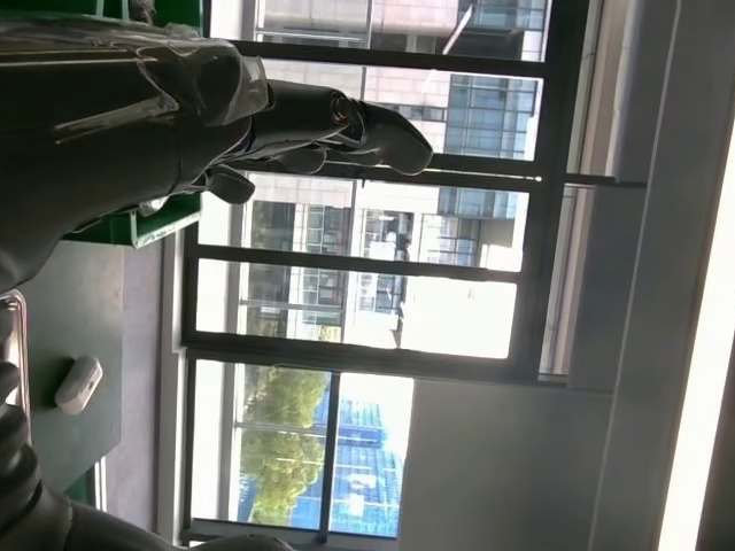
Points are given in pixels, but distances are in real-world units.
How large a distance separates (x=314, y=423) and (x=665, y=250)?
62.75 inches

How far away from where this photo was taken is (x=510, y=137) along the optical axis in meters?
2.067

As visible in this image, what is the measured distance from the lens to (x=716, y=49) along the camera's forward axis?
1792 mm

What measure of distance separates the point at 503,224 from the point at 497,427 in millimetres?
854

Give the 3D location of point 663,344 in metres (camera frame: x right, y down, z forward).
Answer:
(1.135, 0.268, 1.952)

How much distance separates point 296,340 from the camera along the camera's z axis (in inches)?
86.90

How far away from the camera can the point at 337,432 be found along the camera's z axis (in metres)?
2.223

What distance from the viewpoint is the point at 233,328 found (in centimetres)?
222.3

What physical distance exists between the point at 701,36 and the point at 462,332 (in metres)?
1.373

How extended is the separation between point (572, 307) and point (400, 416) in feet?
2.821

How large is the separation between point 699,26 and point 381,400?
1844mm

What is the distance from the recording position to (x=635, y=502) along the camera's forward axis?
2.067 m

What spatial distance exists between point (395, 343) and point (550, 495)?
0.916 m

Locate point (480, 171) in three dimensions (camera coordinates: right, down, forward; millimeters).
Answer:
(462, -427, 2066)

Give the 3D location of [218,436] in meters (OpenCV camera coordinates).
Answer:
(-0.700, 0.758, 2.275)

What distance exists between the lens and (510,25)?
1998mm

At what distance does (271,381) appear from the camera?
2241mm

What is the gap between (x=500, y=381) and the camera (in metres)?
2.098
